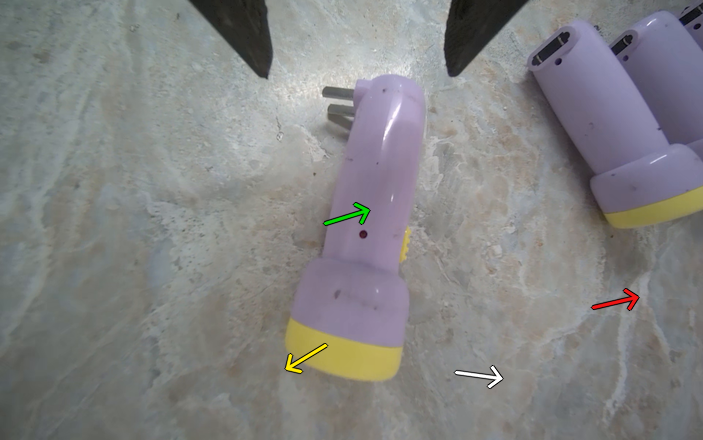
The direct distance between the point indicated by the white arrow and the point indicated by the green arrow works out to 12.3 cm.
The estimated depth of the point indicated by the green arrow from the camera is 10.2 cm.
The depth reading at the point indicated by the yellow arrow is 11.9 cm.
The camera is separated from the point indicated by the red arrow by 16.8 cm.
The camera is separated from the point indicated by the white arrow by 13.9 cm.
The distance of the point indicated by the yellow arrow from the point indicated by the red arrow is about 23.0 cm.
